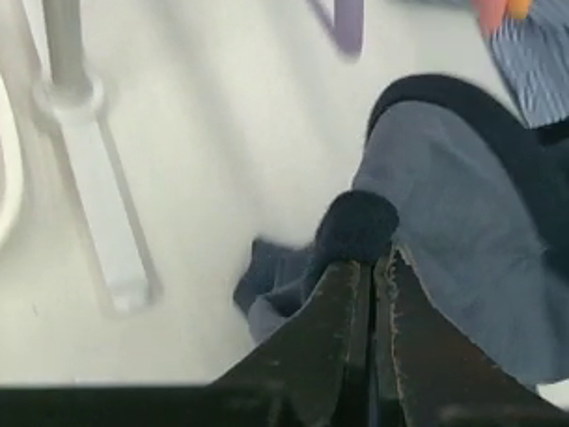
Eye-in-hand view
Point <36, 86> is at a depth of 0.59 m.
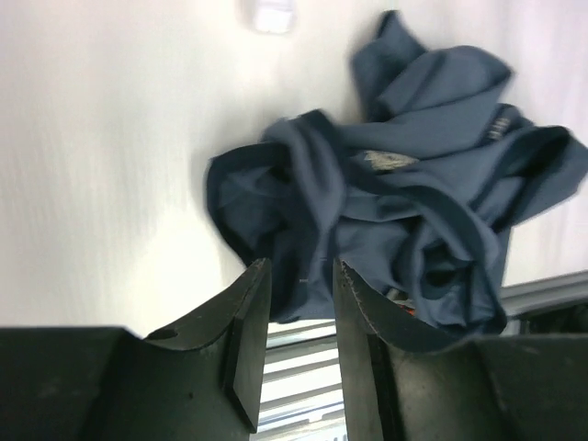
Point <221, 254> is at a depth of 0.29 m.
